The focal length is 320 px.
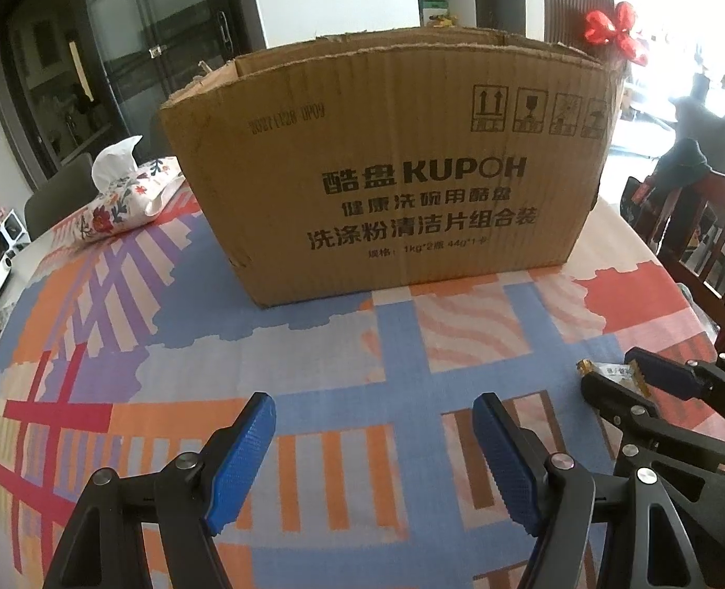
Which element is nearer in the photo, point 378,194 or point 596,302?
point 378,194

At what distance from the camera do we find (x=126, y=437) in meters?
0.160

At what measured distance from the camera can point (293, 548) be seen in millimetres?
114

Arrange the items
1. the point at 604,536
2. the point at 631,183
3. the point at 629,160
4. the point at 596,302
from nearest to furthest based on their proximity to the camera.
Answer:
the point at 604,536 < the point at 596,302 < the point at 631,183 < the point at 629,160

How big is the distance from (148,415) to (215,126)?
0.592ft

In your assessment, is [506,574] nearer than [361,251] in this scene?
Yes

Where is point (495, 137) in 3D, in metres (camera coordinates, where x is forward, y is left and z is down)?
(0.127, -0.061, -0.074)

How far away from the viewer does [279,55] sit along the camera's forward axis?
0.640 feet

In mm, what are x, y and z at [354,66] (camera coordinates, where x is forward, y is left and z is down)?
(101, 4, -88)

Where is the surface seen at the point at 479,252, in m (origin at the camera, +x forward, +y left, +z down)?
(0.189, -0.072, -0.027)

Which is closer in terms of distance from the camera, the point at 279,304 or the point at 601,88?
the point at 601,88

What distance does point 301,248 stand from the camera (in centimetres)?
17.6

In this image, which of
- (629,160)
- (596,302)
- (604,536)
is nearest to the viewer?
(604,536)

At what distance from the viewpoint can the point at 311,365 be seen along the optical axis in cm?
18.1

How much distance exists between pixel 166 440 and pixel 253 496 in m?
0.072

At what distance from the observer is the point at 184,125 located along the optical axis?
0.110 meters

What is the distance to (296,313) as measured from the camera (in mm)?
209

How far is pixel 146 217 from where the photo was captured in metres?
0.322

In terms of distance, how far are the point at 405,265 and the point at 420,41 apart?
0.185 metres

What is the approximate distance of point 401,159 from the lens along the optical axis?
0.137 metres

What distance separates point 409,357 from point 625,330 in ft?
0.494

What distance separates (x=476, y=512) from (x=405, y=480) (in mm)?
38

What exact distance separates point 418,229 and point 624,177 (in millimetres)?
2394
